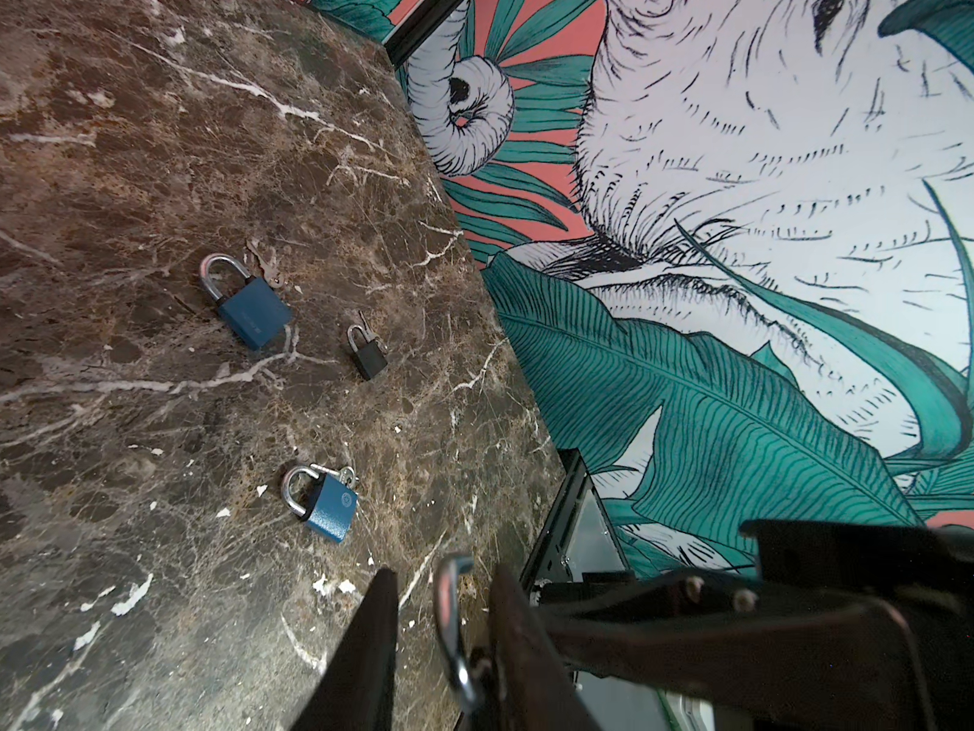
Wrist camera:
How far is the round logo at (347, 500) beyond where the jaws currently end, along the gripper axis? (in millimeters) Answer: ~180 mm
How far is the small black padlock at (368, 354) beyond where the jaws currently end, along the gripper axis? (in millimeters) Answer: ~294 mm
How far is the large blue padlock at (252, 308) beyond where the jaws currently end, along the gripper axis? (in millimeters) Answer: ~231 mm
How far do the fingertips need to slide left or right to match up with the round logo at (347, 500)? (in millimeters) Answer: left 68 mm
Determine the left-right offset of the small black padlock at (368, 354) from the fingertips. (in millimeters) Answer: left 63 mm
